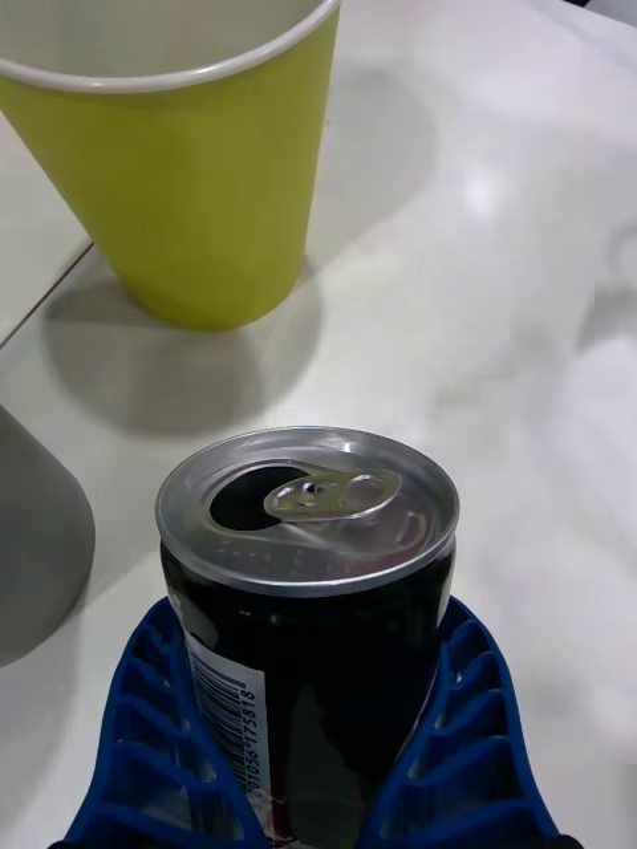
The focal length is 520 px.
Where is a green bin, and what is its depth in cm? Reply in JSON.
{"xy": [181, 153], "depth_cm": 24.5}
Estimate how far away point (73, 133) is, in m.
0.237
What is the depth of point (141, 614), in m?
0.347
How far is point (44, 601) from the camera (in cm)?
30.0
